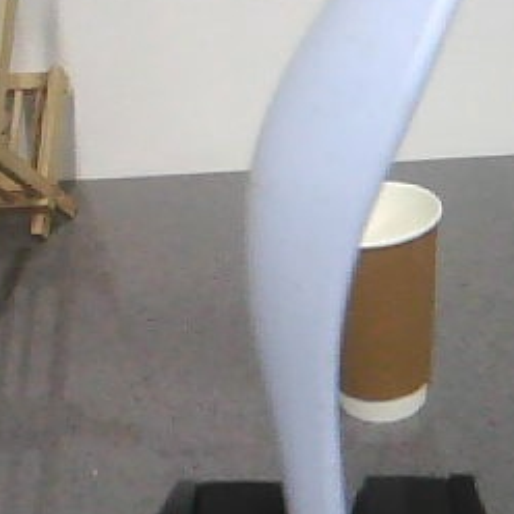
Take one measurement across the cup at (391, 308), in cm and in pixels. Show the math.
Actual size ~ 14.9 cm
Opposite edges: (381, 421), (403, 183)
Size in pixels = sqrt((403 - 381)**2 + (421 - 183)**2) = 239 px
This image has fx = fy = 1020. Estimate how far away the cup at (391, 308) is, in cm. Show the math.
Depth = focal length * actual size / size in pixels = 1020 * 14.9 / 239 = 63.6 cm
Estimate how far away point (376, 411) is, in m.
0.641
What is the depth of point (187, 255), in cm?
88.3
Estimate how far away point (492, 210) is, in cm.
91.1
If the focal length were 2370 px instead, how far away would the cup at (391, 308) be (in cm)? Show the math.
Depth = focal length * actual size / size in pixels = 2370 * 14.9 / 239 = 147.8 cm
